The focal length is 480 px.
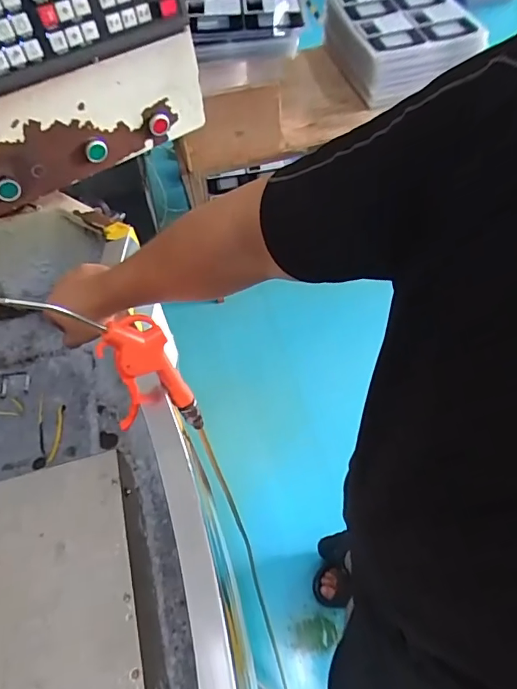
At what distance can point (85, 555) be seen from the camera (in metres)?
0.627

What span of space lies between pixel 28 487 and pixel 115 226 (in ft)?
1.255

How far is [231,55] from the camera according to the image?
1.189 meters

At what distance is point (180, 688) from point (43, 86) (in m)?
0.787

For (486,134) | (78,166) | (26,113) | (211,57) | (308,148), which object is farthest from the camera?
(308,148)

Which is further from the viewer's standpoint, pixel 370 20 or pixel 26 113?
pixel 370 20

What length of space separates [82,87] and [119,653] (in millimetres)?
688

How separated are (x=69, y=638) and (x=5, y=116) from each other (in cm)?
62.4

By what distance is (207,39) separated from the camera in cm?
116.9

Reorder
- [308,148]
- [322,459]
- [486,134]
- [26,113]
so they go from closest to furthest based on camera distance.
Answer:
[486,134] < [26,113] < [308,148] < [322,459]

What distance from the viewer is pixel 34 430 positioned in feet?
2.913

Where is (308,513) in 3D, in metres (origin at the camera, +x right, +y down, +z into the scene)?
(0.147, 0.491, 1.391)

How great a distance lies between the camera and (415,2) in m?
1.408

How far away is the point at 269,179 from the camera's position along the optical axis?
0.390 metres

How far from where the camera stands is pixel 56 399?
919mm

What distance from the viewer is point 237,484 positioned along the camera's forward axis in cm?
137.3

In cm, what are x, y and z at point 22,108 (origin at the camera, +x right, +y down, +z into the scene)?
(-27.8, -27.9, 56.5)

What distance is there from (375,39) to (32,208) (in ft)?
3.567

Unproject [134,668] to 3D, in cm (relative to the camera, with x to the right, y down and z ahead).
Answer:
(-14.4, 37.7, 56.2)

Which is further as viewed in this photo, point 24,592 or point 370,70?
point 370,70

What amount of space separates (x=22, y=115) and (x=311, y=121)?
0.948 metres

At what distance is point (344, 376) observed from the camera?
1.391 meters

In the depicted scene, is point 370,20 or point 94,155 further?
point 370,20
